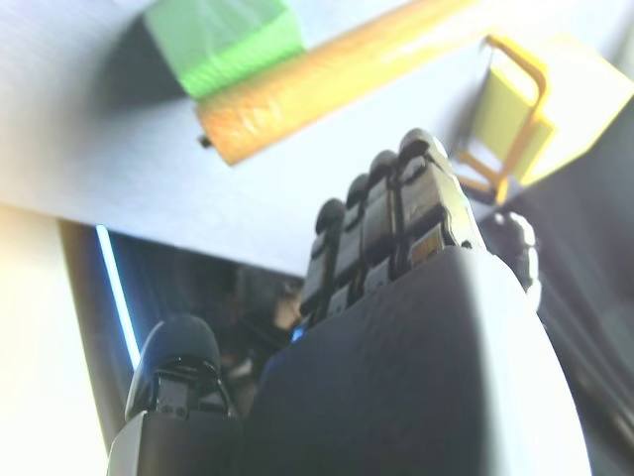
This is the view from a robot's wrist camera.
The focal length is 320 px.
[request] what's the real distance the surface at (141,84) to the surface at (74,133)
Give it in m. Answer in JSON.
[reply] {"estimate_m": 0.047}
[request] Hey, which is nearer the camera, the surface at (607,144) or the surface at (141,84)? Answer in JSON.
[reply] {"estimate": "surface at (141,84)"}
[request] Compute the norm of the vector from the surface at (134,91) to the surface at (587,221). Give it in m. Answer in JSON.
[reply] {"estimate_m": 0.709}
[request] Need depth of the surface at (74,133) from the camera. Give it in m. Answer in JSON.
[reply] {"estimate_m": 0.178}
[request] Work out how much farther the surface at (587,221) lies from the camera than the surface at (271,189) does. Give it in m. Answer in JSON.
[reply] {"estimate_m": 0.294}
[request] Find the depth of the surface at (263,255). Give it in m. Answer in JSON.
[reply] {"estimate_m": 0.389}
[request] the depth at the surface at (134,91)? Give it in m. Answer in JSON.
[reply] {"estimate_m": 0.176}
